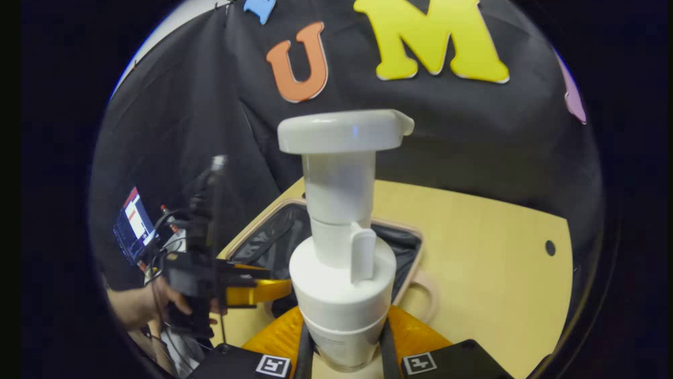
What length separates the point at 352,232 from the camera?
70mm

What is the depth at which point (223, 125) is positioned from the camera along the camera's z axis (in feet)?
2.666

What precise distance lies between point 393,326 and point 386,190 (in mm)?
536

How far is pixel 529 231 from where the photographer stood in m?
0.373

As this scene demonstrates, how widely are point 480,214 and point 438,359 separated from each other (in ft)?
1.726

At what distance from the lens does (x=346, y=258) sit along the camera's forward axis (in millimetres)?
74

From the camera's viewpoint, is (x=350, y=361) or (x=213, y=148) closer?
(x=350, y=361)

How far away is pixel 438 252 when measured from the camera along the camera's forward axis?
0.406 metres

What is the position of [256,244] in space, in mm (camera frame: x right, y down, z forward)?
(-188, 139, 478)

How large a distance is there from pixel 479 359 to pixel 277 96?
2.734 feet

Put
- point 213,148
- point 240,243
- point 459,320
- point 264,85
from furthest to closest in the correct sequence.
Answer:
point 213,148 → point 264,85 → point 240,243 → point 459,320

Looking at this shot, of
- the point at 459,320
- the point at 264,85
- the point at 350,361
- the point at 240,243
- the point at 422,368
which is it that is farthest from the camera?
the point at 264,85

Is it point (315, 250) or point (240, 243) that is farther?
point (240, 243)

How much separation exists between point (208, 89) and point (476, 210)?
1.045 meters

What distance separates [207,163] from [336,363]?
109.9cm

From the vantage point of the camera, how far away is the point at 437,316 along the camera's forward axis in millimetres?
295

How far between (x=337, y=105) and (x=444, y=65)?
0.332 meters

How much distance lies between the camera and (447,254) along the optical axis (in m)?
0.398

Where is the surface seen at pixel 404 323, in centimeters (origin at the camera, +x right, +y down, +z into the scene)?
(3.7, 8.1, 9.5)

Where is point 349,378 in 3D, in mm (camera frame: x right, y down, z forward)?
(19, 321, 215)

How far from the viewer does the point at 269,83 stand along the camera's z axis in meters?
0.673

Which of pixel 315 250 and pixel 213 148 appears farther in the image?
pixel 213 148

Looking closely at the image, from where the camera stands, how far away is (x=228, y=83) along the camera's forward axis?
686mm
